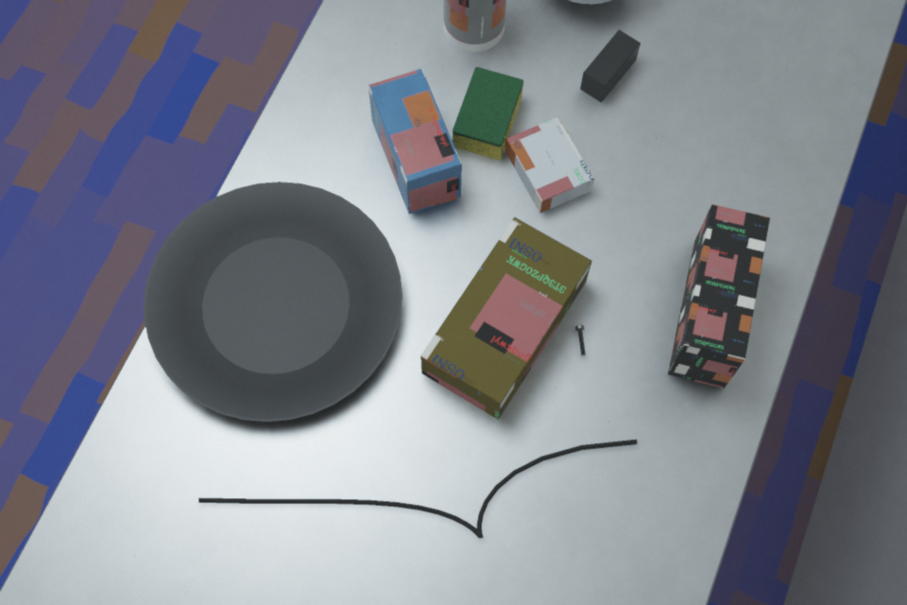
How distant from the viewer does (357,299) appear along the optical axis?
4.075 ft

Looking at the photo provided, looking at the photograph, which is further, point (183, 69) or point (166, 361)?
point (183, 69)

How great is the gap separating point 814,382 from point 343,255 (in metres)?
0.991

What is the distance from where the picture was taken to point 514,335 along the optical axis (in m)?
1.176

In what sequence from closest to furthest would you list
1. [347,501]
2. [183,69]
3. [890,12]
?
[347,501], [890,12], [183,69]

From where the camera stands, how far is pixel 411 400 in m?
1.210

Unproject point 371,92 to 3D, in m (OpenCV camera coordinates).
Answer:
(-0.085, -0.220, 1.253)

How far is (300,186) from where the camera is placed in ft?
4.168

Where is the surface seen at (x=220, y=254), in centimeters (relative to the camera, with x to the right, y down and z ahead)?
(-24.5, -5.0, 126.0)

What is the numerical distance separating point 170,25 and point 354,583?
1.359 m

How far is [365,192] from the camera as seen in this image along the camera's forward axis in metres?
1.295

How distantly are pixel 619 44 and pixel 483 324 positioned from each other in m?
0.373

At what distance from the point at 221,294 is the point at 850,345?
1146mm

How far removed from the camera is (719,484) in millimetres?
1181

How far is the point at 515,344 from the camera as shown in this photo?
1.172 metres

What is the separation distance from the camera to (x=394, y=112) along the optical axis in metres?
1.244

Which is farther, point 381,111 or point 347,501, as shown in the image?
point 381,111
